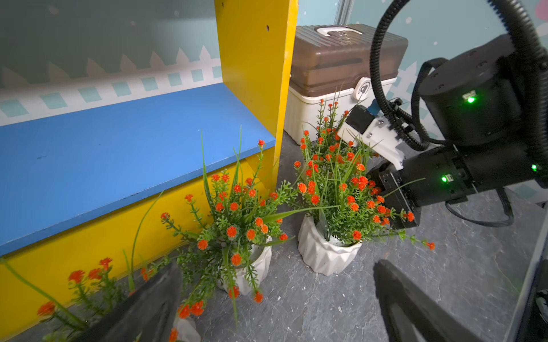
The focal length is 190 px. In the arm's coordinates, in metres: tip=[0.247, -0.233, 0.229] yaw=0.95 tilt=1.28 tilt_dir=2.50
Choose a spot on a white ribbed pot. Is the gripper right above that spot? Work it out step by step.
White ribbed pot: pixel (326, 254)
Spot straight below the gripper: (268, 311)
Gap right in the image ≈ 0.084 m
Gap up in the image ≈ 0.080 m
Image right, in the arm's axes = (cos(yaw), sin(yaw)) = (cos(0.95), sin(0.95)) = (0.582, 0.813)
Image up, in the arm's axes = (-sin(yaw), cos(yaw)) = (-0.813, 0.582)
Move = gap right * image right + gap up * image up = 0.084 * (0.582, 0.813) + 0.080 * (-0.813, 0.582) = (-0.016, 0.115) m
Target = tip + move = (0.247, -0.233) + (-0.016, 0.115) = (0.231, -0.118) m
Distance to move = sqrt((-0.016)^2 + 0.115^2) = 0.116 m
Lined up (within 0.02 m)? 0.116 >= 0.02, so no
